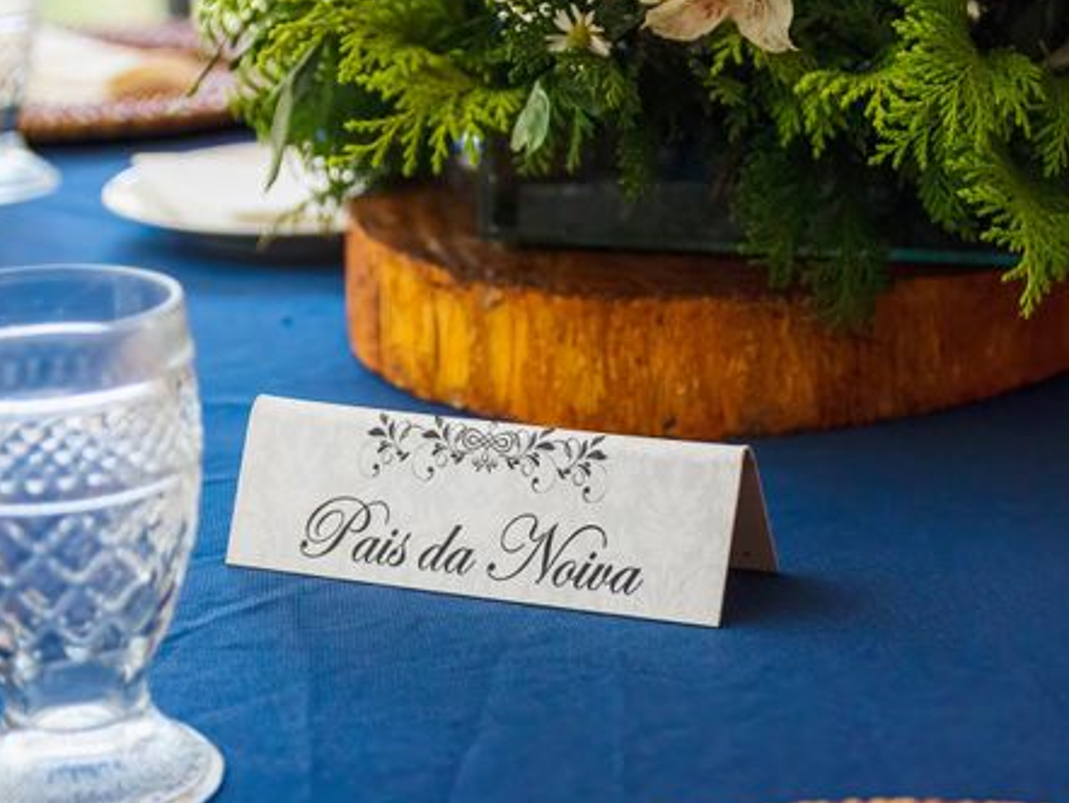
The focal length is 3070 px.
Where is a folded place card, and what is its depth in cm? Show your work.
Position in the image: (497, 509)
Edges: (240, 484), (767, 538)
Size in pixels = sqrt((767 - 240)**2 + (538 - 484)**2) = 530 px
Physical size ~ 15.9 cm
Depth = focal length * physical size / size in pixels = 3070 * 15.9 / 530 = 92.1 cm
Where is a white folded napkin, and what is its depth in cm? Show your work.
Position in the image: (230, 189)
Edges: (134, 170), (334, 218)
Size in pixels = sqrt((334 - 134)**2 + (218 - 170)**2) = 206 px
Physical size ~ 8.6 cm
Depth = focal length * physical size / size in pixels = 3070 * 8.6 / 206 = 128.2 cm
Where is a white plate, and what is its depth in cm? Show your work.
Position in the image: (216, 228)
Edges: (102, 199), (339, 238)
Size in pixels = sqrt((339 - 102)**2 + (238 - 199)**2) = 240 px
Physical size ~ 9.8 cm
Depth = focal length * physical size / size in pixels = 3070 * 9.8 / 240 = 125.4 cm
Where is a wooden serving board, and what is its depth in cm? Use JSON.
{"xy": [683, 330], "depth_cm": 102.4}
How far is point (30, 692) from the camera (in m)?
0.799
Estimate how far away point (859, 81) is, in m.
0.962
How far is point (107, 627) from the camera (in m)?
0.792
